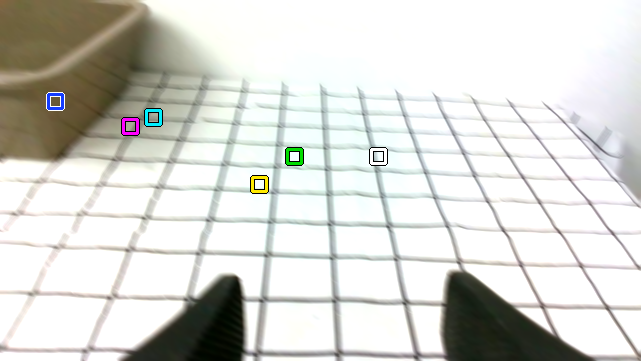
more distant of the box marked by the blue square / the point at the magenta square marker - the point at the magenta square marker
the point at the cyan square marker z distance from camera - 47.9 centimetres
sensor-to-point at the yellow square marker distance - 39.9 centimetres
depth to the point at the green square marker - 44.0 centimetres
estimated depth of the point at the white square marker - 45.2 centimetres
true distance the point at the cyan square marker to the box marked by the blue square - 11.5 centimetres
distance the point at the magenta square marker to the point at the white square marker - 25.1 centimetres
